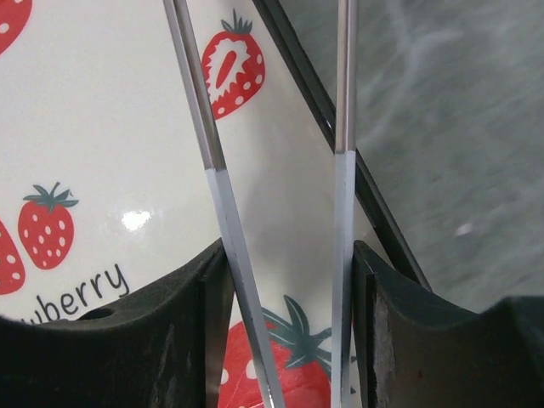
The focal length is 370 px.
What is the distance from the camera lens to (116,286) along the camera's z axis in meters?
0.18

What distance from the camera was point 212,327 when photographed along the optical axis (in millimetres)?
106

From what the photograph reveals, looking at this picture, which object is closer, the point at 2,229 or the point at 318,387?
the point at 318,387

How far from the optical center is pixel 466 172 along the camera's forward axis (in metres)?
0.14

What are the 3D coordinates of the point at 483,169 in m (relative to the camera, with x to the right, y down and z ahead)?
(0.084, -0.014, 0.138)

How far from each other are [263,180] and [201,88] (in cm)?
4.4

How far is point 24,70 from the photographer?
0.19m

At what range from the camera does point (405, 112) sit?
144 millimetres

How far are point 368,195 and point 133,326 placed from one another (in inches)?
4.22

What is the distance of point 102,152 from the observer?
17.9 centimetres

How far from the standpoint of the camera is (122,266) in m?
0.18

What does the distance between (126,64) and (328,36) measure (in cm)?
9.1

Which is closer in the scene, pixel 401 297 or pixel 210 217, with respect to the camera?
pixel 401 297

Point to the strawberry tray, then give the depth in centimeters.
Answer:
[69,127], 18.2 centimeters

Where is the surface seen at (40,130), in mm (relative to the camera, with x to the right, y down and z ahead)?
(-110, -35, 187)

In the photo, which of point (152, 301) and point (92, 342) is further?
point (152, 301)

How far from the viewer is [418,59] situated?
14.1 centimetres

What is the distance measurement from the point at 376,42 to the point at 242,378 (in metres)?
0.16
